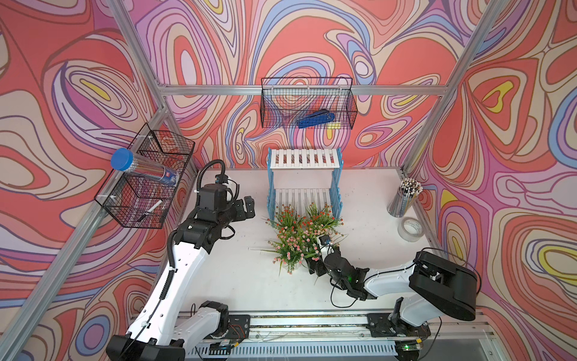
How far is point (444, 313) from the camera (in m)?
0.471
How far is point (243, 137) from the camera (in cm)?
111.2
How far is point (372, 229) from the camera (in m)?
0.987
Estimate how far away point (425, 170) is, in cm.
109.2
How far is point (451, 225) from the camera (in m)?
0.922
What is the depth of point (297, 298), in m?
0.817
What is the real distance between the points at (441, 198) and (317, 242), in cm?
62.2
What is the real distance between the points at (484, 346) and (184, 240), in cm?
98.0
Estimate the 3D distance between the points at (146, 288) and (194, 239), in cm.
56.4
